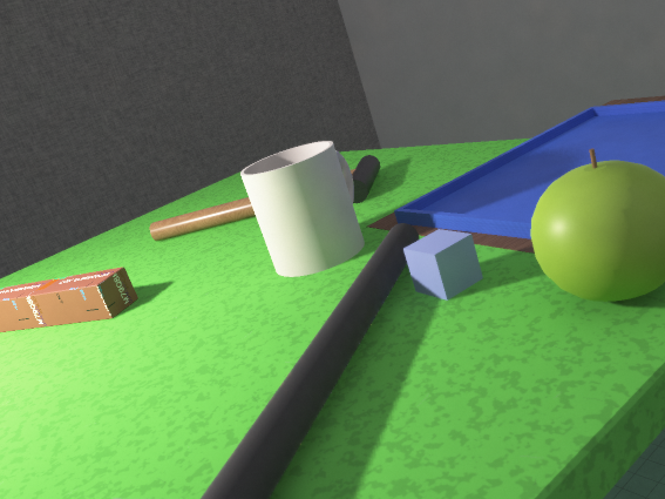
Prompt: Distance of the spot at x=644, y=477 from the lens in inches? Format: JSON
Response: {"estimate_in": 51.8}

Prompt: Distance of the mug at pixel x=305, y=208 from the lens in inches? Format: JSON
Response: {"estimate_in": 21.2}

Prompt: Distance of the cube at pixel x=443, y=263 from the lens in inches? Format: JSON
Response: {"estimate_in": 16.7}

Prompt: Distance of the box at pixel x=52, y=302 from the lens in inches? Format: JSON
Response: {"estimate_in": 25.0}

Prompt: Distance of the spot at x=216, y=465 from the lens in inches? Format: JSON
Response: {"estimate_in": 13.2}

